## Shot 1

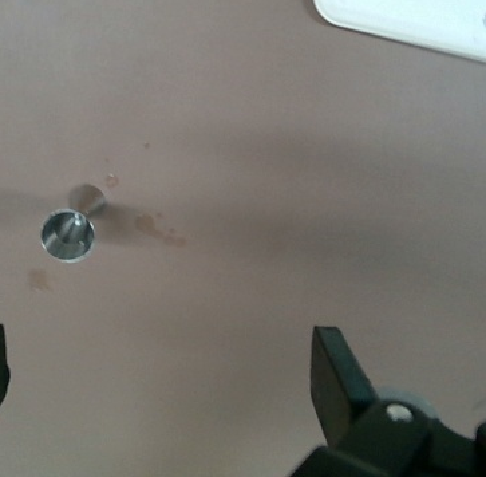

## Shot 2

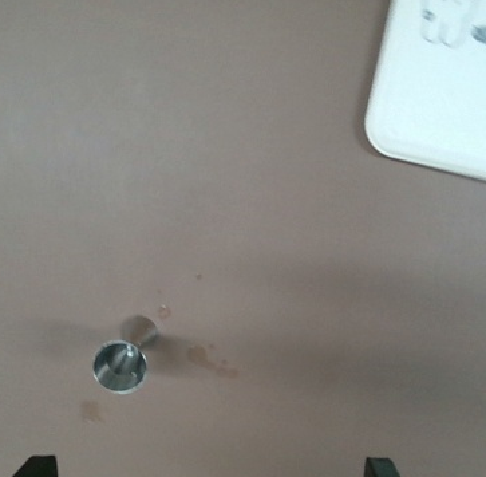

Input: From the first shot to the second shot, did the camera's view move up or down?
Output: up
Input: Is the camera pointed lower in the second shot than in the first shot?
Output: no
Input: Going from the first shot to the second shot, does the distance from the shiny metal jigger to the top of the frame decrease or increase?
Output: increase
